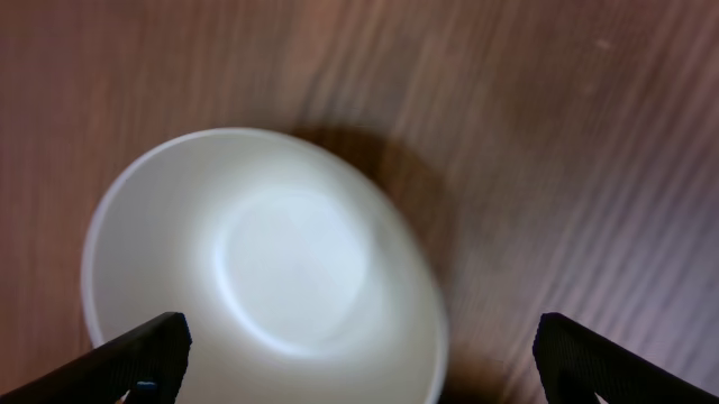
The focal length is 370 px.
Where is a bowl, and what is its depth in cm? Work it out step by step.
Location: (248, 237)
Opposite edges: (82, 265), (427, 265)
Span in the image = 427 − 82 = 345 px
Physical span ≈ 18.6 cm
Depth = focal length × physical span ÷ span in the image = 370 × 18.6 ÷ 345 = 19.9 cm
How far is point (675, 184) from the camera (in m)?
0.168
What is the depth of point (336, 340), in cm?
22.1
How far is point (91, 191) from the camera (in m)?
0.240
